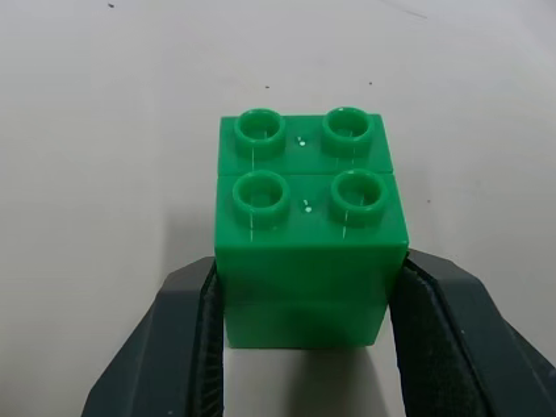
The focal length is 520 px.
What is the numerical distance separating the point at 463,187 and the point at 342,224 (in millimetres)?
68

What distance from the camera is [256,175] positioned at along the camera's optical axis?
3.54 inches

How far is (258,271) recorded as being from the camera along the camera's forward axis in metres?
0.09

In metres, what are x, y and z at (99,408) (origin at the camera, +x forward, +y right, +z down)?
(0.063, -0.022, 0.025)

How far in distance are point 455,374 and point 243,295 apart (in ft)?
0.14

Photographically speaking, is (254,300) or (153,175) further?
(153,175)

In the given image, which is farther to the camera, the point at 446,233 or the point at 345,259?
the point at 446,233

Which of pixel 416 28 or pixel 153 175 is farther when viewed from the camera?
pixel 416 28

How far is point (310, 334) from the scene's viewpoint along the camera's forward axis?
0.10m

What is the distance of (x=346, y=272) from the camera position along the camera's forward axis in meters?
0.09

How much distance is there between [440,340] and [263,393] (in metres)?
0.04

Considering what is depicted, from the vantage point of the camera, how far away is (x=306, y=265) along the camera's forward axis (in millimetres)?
89

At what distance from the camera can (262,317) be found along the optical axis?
104mm

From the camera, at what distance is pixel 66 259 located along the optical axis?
12.0cm

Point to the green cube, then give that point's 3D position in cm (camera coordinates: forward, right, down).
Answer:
(310, 222), at (8.8, 0.6, 0.2)

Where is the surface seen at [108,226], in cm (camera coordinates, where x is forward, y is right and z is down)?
(12.7, -4.2, 0.5)

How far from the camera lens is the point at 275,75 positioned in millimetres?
175

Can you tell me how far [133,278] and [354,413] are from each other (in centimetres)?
5.6
